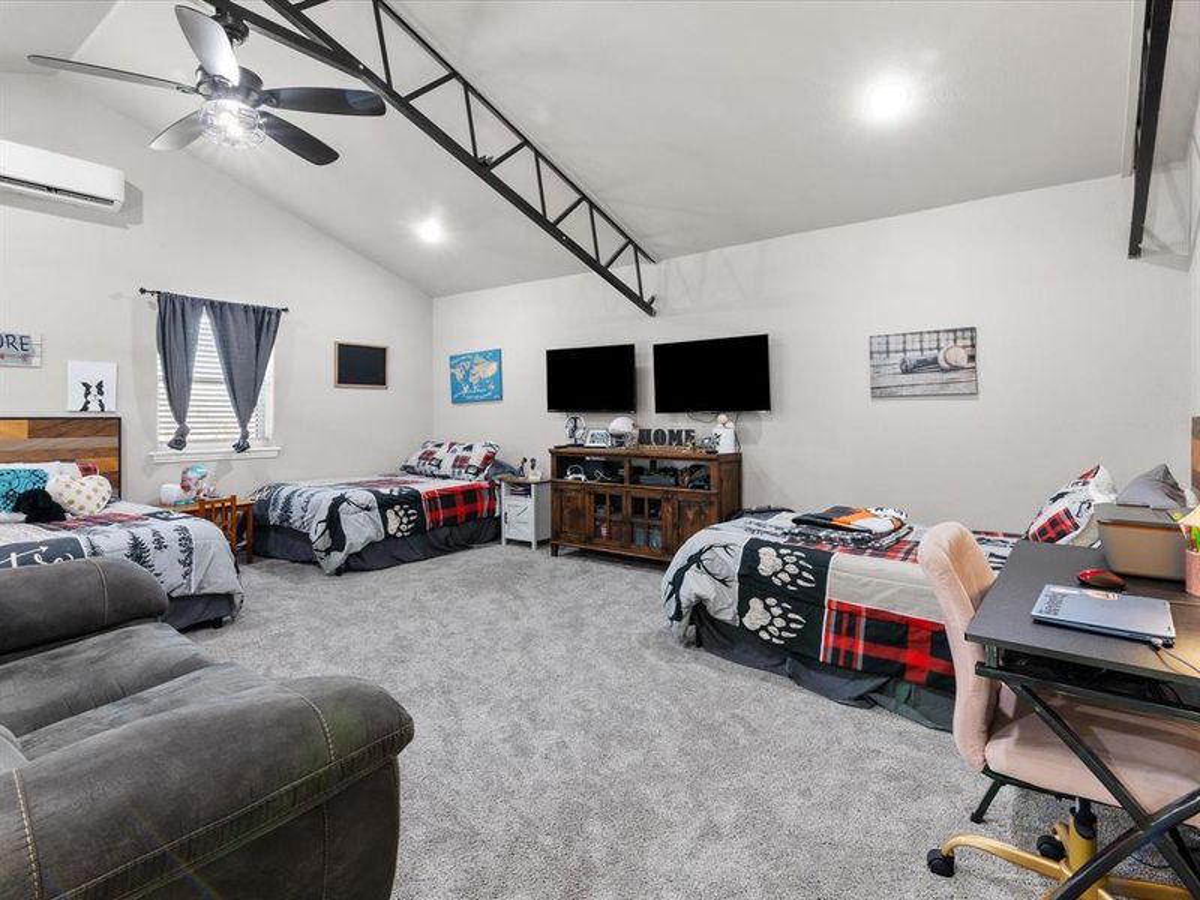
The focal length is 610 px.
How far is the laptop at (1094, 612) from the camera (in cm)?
119.4
